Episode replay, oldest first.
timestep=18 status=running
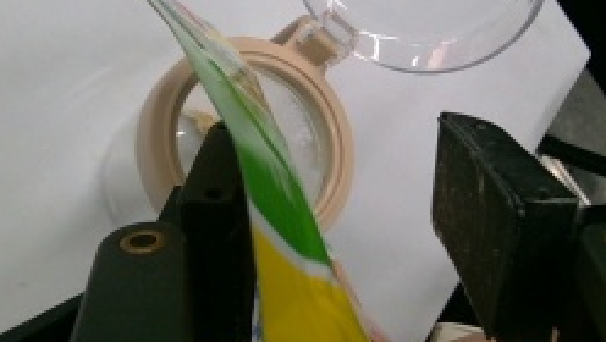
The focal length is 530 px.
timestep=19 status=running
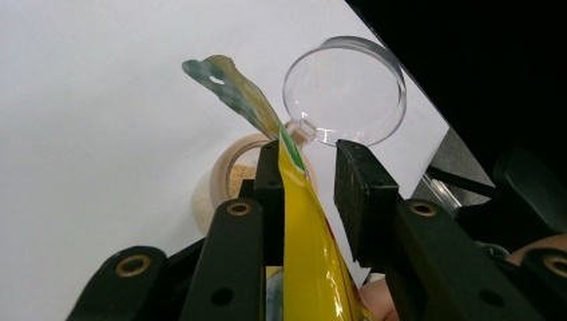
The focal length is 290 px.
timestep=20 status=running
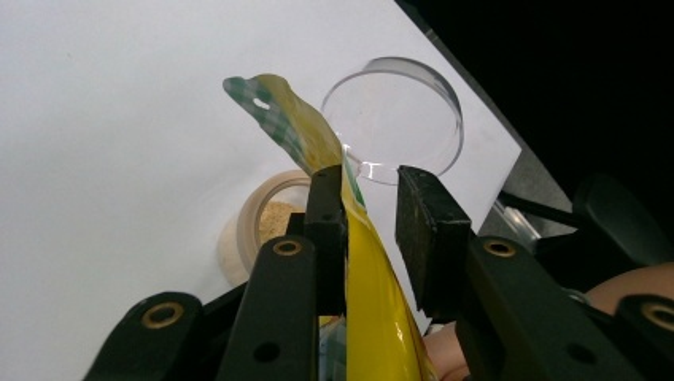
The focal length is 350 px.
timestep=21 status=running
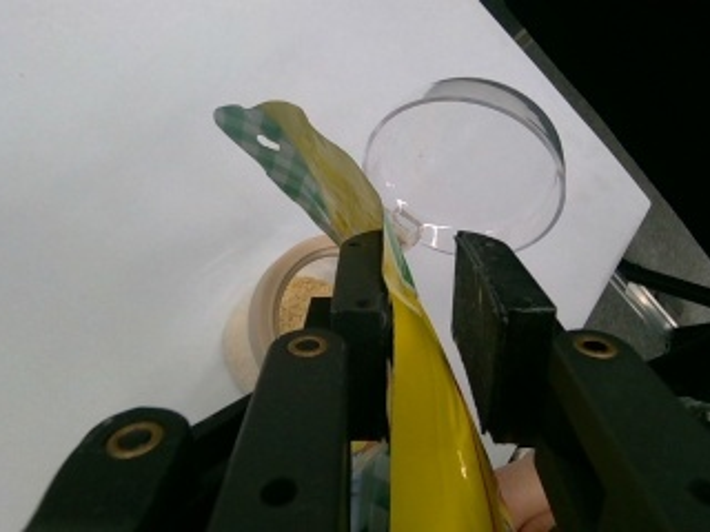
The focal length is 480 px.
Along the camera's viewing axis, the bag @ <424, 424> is 0.08 metres out.
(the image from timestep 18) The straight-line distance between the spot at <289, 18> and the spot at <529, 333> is 0.26 metres.
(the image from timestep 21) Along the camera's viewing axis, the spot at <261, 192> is 0.31 metres out.
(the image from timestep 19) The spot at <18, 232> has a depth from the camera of 0.21 metres.
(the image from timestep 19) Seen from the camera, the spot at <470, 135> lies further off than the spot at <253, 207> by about 1.14 metres.
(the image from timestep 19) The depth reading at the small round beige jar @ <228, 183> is 0.20 metres.
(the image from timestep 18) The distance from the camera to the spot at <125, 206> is 0.25 metres.
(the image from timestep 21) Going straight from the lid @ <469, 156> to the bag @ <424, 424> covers 0.13 metres.
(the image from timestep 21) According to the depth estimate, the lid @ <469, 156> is 0.19 metres from the camera.
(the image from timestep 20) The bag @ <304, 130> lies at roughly 0.14 metres from the camera.
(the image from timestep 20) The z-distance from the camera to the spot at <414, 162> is 0.20 metres.
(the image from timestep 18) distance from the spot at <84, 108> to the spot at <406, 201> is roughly 0.20 metres
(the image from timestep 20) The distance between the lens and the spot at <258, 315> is 0.06 metres.
